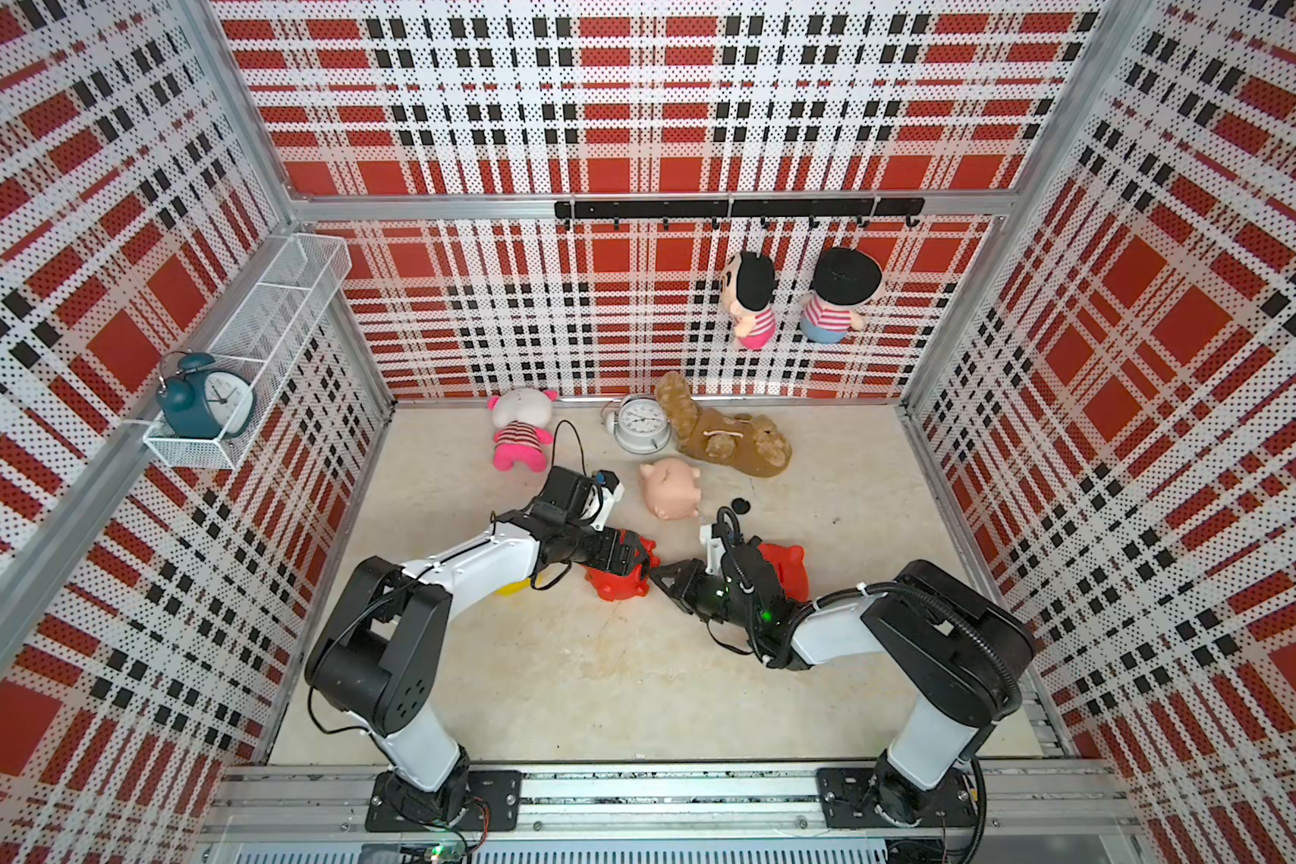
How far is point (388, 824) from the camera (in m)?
0.729
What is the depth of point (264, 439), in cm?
87.1
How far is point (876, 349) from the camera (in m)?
1.184
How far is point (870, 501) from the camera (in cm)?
106.3
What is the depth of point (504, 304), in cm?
109.6
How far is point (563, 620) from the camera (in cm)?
91.9
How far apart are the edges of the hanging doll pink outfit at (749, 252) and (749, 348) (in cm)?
16.6
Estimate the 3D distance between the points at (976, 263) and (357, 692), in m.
1.148
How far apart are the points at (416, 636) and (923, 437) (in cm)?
114.6
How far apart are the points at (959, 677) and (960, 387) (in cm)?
81.8
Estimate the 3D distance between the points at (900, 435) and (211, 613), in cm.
126.3
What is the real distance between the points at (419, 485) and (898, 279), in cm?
101.2
